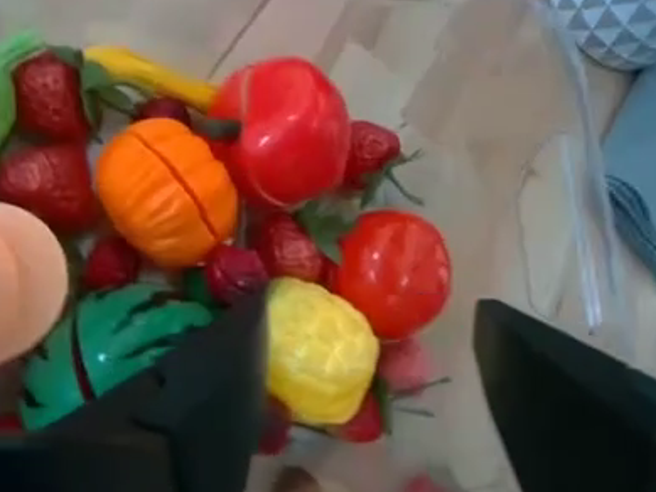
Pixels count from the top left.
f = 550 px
The bumpy yellow fruit near (319, 349) stays where it is. Does the orange ribbed fruit near (164, 191) need to be moved left or right to reach it?
right
Is the orange ribbed fruit near (164, 191) too wide for the fingers, given they open to 2cm? Reply YES or NO.
YES
Is the red pepper-like fruit near (287, 127) too wide for a 3cm grip? Reply YES or NO.
YES
Assuming the bumpy yellow fruit near (319, 349) stays put, should the red pepper-like fruit near (287, 127) be carried down or up in the picture to reach it?
down
For reaching the bumpy yellow fruit near (319, 349), does the red tomato-like ball go up or down in the picture?
down
For the orange ribbed fruit near (164, 191), the stationary target, which direction must the red pepper-like fruit near (287, 127) be moved horizontally in the image?
left
In the wrist camera image, does the red tomato-like ball need to be moved right or left to be at the orange ribbed fruit near (164, 191)?
left
